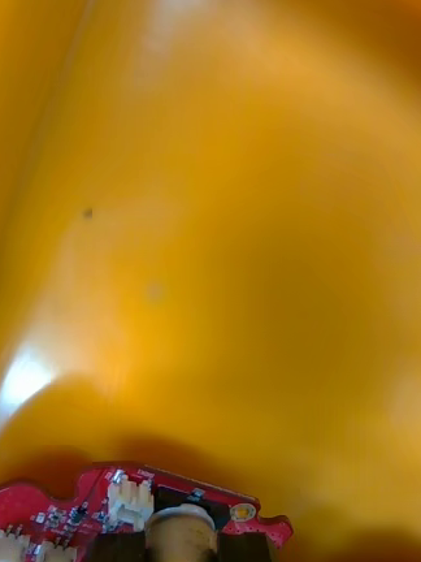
Judging by eye, the surface at (274, 64) is 88 millimetres from the camera.
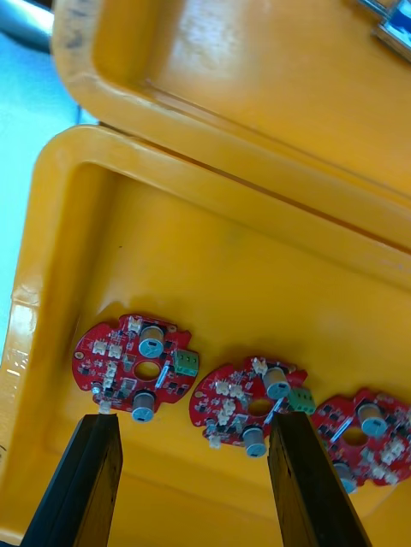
Judging by eye, the surface at (94, 259) is 224 millimetres from the camera.
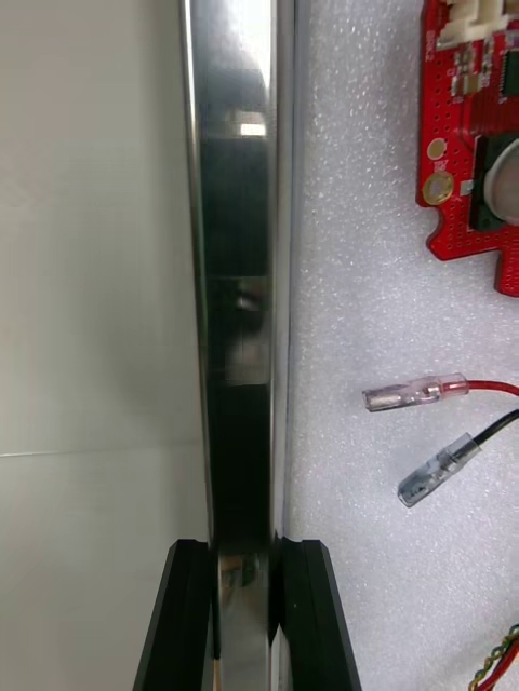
Judging by eye, the circuit board located at (476, 141) is 103 millimetres from the camera.
